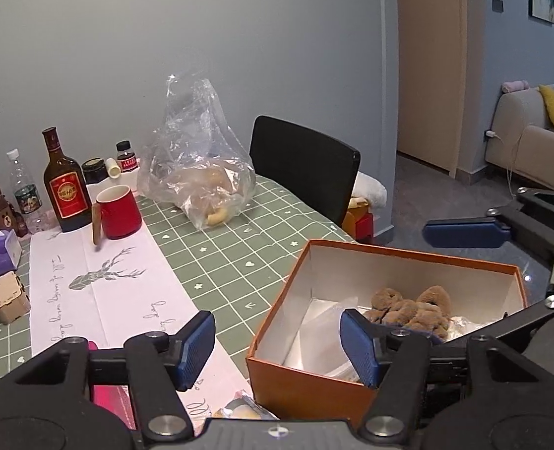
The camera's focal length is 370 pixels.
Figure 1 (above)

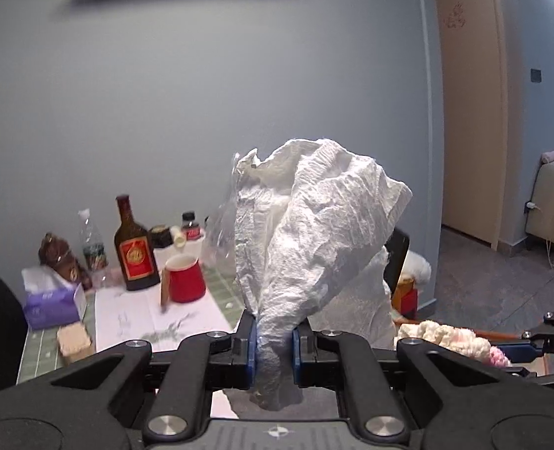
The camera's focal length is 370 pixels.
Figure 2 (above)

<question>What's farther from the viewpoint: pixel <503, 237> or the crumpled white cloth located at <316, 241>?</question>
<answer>Pixel <503, 237>.</answer>
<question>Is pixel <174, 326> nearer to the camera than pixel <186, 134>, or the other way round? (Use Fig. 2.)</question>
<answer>Pixel <174, 326>.</answer>
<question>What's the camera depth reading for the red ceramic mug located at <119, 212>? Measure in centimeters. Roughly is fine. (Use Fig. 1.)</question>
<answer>Approximately 74 cm.</answer>
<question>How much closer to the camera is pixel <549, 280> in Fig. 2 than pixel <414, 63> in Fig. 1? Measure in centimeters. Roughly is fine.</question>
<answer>50 cm.</answer>
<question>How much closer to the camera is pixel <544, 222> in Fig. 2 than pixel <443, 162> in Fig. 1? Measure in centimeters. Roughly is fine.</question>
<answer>42 cm.</answer>
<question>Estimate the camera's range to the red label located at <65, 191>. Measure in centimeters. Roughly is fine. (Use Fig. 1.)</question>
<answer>Approximately 77 cm.</answer>
